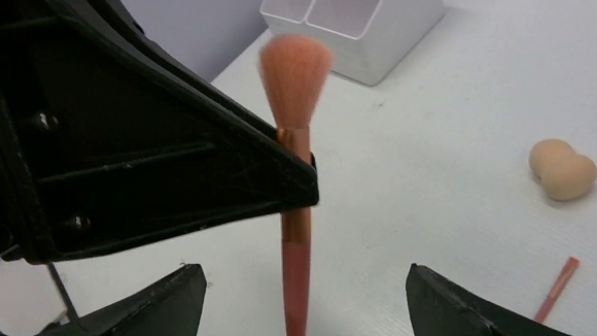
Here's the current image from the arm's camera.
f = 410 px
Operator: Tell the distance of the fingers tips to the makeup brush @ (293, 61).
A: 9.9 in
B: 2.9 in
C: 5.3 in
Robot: B
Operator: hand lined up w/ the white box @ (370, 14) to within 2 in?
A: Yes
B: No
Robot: B
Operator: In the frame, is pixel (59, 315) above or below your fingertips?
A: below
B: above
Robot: A
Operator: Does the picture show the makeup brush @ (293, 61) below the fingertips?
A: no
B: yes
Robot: A
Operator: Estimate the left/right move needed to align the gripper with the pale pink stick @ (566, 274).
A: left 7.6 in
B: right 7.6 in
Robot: B
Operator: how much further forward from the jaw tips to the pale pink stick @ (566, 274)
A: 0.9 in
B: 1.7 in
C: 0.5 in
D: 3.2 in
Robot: D
